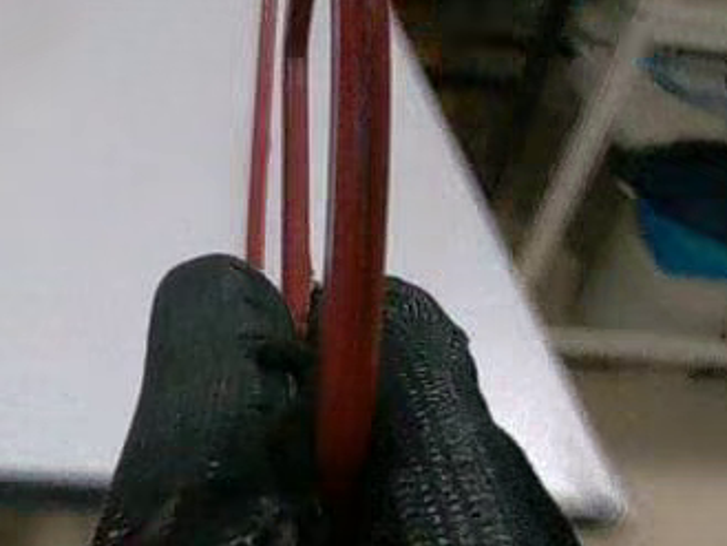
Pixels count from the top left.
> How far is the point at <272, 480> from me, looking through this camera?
6.1 cm
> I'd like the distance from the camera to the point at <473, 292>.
34.0 cm
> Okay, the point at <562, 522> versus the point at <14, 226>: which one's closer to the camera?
the point at <562, 522>
